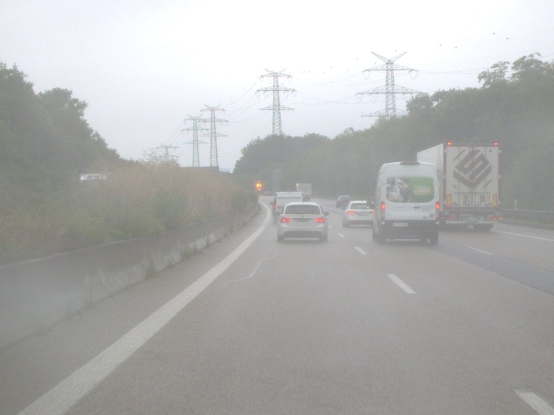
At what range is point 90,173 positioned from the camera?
31760mm

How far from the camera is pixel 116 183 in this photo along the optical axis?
106 feet

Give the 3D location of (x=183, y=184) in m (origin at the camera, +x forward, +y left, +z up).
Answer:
(40.55, 2.53, 0.61)

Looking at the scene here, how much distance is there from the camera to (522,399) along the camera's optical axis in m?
11.4

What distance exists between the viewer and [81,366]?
43.3ft

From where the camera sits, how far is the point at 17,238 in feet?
57.7

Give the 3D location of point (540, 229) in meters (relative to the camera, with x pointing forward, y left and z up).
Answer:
(65.67, -11.60, -0.97)

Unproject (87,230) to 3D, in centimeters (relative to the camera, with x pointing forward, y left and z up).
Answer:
(2086, 263, -32)

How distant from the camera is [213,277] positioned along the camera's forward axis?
1106 inches

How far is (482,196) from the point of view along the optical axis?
66.0m

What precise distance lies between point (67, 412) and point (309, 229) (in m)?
39.8

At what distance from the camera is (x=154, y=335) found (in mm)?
16618

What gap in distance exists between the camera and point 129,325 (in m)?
17.6
